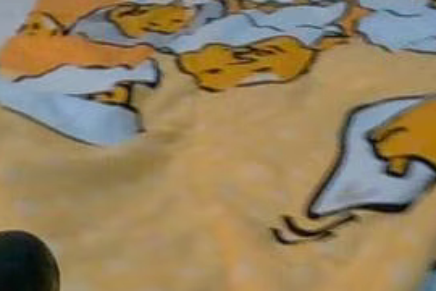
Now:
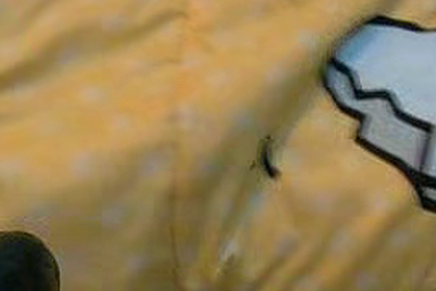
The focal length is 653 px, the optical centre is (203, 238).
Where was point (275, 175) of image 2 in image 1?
out of view
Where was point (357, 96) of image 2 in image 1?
out of view
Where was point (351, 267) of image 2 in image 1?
out of view
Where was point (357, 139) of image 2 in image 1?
out of view
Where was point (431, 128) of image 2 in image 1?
out of view
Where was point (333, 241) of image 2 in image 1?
out of view
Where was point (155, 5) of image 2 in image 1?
out of view
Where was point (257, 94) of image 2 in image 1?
out of view
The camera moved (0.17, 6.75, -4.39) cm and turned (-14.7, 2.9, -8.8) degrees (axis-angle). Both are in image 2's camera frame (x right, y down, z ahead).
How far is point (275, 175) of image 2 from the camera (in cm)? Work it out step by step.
Match in image 1: out of view, so can't triangulate
Depth ≈ 32.3 cm
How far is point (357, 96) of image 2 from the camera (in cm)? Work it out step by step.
Match in image 1: out of view, so can't triangulate
Depth ≈ 33.9 cm
